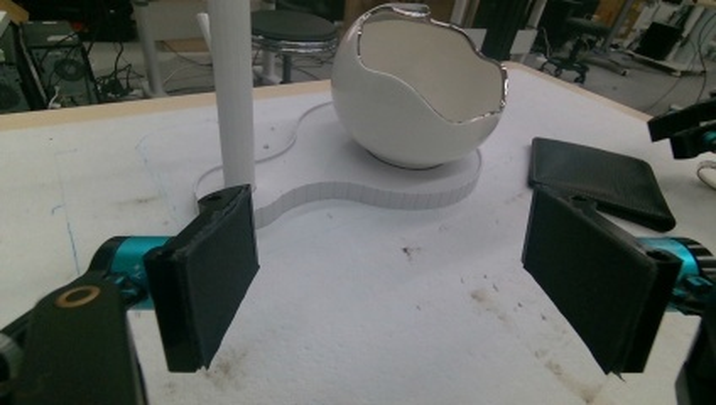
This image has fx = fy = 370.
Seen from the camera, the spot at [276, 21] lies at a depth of 1127 mm.
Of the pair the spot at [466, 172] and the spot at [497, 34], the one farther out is the spot at [497, 34].
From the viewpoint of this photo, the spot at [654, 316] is 67 mm away.
